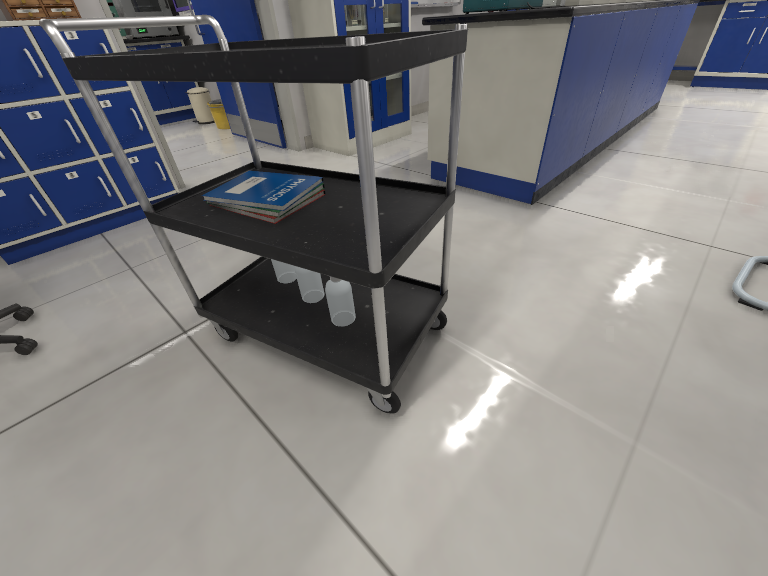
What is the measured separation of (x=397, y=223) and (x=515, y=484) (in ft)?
2.27

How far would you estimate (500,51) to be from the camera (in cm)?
170.2

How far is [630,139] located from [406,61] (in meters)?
3.22

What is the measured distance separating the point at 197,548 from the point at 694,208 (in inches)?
101.30

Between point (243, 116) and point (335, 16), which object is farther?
point (335, 16)

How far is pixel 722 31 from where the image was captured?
398.7 centimetres

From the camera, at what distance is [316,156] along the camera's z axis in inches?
117.33

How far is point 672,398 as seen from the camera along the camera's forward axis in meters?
0.97

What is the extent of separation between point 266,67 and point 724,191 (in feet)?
8.65

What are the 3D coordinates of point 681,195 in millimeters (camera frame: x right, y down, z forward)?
(1731, -538, 1982)

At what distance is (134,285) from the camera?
5.166 ft

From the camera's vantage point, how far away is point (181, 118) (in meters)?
4.51

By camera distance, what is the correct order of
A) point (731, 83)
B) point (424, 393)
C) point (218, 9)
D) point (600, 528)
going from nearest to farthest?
1. point (600, 528)
2. point (424, 393)
3. point (218, 9)
4. point (731, 83)

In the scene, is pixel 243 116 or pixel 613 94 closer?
pixel 243 116

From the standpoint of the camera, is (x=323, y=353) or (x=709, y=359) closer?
(x=323, y=353)

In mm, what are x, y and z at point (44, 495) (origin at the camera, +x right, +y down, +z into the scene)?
(-858, 524, 861)

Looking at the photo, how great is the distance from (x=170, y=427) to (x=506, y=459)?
94.1cm

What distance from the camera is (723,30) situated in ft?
13.05

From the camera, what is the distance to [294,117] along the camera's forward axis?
2965 millimetres

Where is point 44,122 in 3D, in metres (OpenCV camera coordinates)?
(-1.654, -0.806, 1.660)

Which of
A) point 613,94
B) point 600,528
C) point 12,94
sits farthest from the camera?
point 613,94

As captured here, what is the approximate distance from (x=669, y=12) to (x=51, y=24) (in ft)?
11.84

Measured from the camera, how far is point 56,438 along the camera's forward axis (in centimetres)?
98.4
